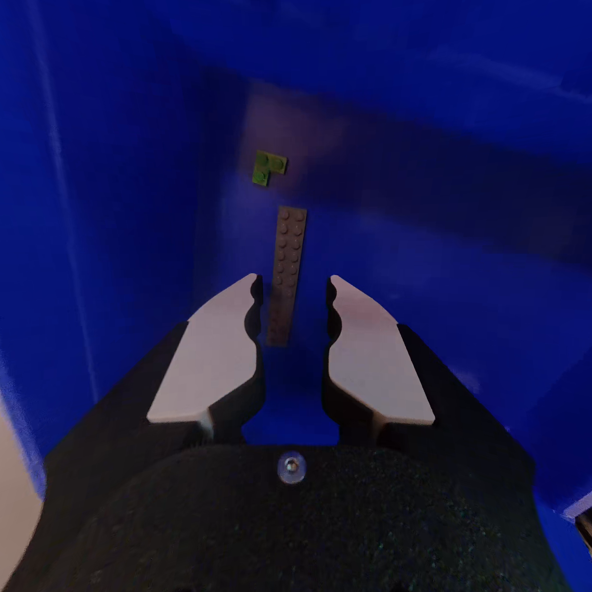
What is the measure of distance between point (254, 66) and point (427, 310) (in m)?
0.16

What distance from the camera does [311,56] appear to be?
0.09 meters

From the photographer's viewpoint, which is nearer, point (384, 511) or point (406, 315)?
point (384, 511)

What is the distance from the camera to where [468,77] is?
80 mm

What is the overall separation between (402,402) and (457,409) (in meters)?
0.01

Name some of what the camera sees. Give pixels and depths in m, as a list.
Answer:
- small lime green corner plate [268, 170]: 0.132 m
- long dark grey studded plate [288, 272]: 0.156 m
- blue bin [128, 224]: 0.101 m

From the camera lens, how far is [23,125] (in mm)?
61

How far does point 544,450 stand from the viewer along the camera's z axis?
174 mm

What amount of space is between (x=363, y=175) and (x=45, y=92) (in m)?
0.12

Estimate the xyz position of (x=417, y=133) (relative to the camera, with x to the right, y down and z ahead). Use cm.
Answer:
(5.9, -7.9, 12.1)

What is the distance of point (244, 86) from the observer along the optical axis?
11.9 centimetres

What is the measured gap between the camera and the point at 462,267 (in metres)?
0.15

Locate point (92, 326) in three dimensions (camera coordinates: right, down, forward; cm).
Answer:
(-8.0, 1.2, 9.8)

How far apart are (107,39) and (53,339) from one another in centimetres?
9.5

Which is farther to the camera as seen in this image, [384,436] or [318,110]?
[318,110]

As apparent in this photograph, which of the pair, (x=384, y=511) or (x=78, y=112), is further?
(x=78, y=112)

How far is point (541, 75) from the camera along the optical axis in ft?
0.23

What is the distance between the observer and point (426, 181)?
0.13m
